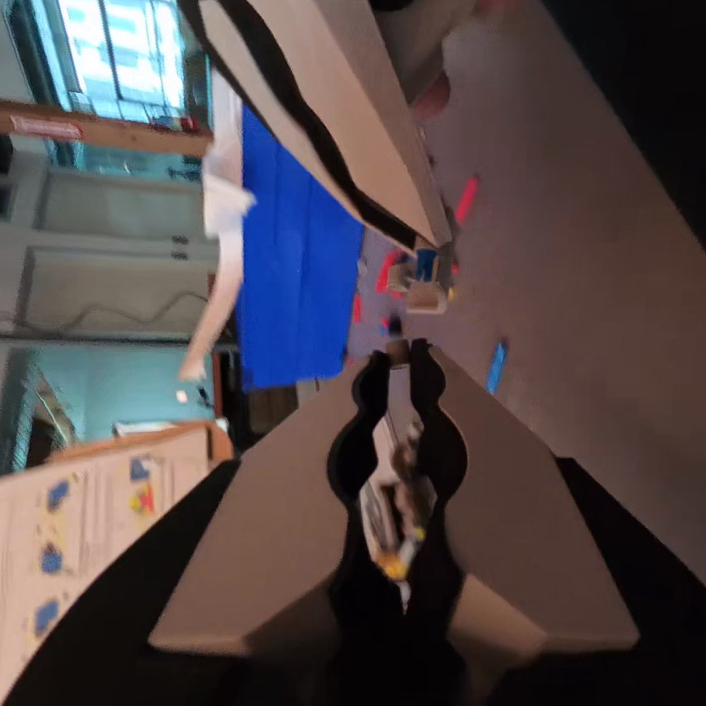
direct distance the spot at pixel <164, 525>–the spot at pixel <87, 240> (centimeters) = 595
nearest to cam (the spot at pixel <9, 265>|the spot at pixel <164, 525>) = spot at pixel <164, 525>
distant one of the spot at pixel <87, 240>, the spot at pixel <524, 471> = spot at pixel <87, 240>
dist the spot at pixel <9, 265> to the spot at pixel <524, 471> (centimeters) = 586
measured depth of the spot at pixel <97, 370> (centimeters) = 472
